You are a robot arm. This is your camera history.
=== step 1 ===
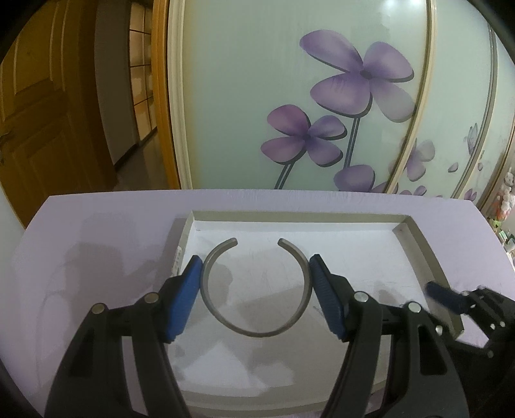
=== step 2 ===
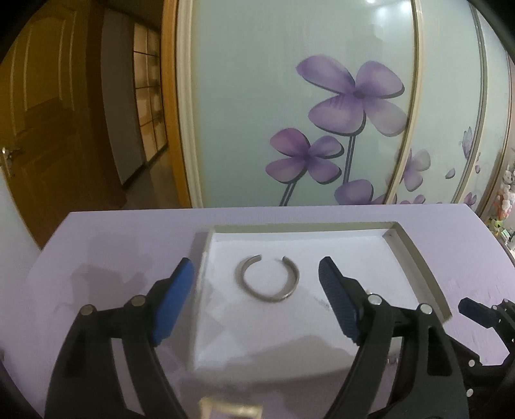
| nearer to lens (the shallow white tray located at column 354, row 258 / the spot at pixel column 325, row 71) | shallow white tray located at column 354, row 258 |
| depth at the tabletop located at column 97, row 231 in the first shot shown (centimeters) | 20.1 |
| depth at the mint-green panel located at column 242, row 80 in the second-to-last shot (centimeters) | 44.4 |
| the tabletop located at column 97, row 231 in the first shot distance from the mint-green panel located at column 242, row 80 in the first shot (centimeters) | 47.9 |
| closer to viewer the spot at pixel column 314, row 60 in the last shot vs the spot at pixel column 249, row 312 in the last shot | spot at pixel column 249, row 312 in the last shot |
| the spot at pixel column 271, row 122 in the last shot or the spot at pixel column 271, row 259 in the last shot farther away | spot at pixel column 271, row 122 in the last shot |
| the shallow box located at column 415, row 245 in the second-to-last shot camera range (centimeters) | 20.4 |
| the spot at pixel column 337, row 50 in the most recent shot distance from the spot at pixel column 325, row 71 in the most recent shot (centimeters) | 9.1 |
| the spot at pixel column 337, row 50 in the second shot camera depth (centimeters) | 41.4 |
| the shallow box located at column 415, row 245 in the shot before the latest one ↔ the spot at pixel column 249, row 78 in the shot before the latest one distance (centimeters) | 52.1 |
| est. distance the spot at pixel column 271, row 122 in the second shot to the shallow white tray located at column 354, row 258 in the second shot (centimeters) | 46.8 |
